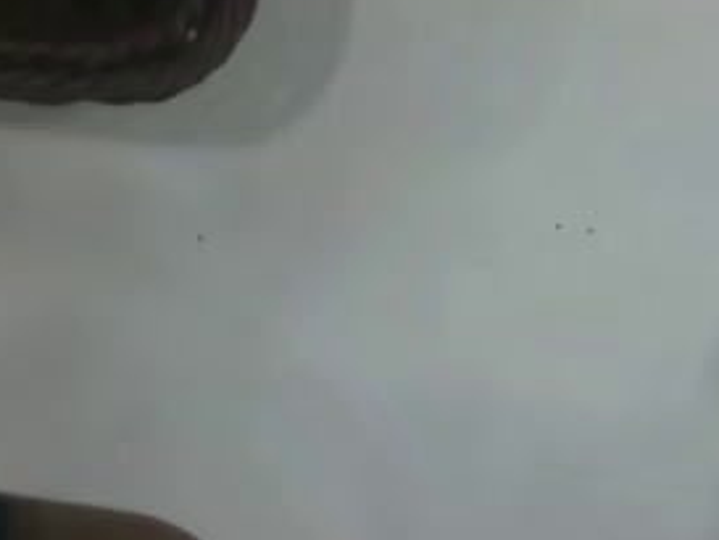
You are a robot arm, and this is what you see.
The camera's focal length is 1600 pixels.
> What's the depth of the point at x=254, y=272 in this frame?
486 mm
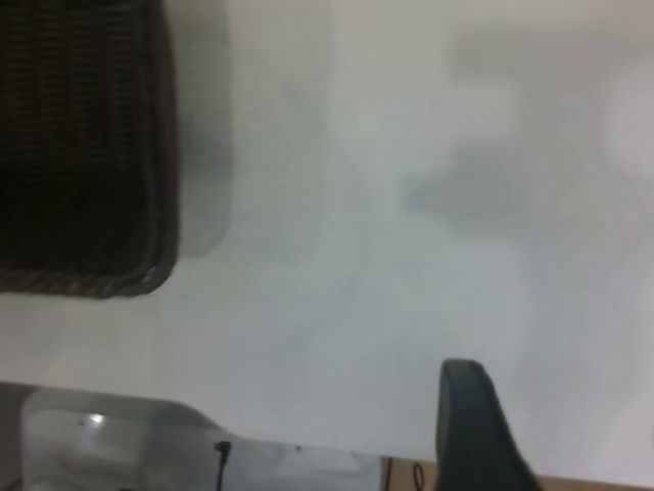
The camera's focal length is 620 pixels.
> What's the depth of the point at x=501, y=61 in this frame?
379 mm
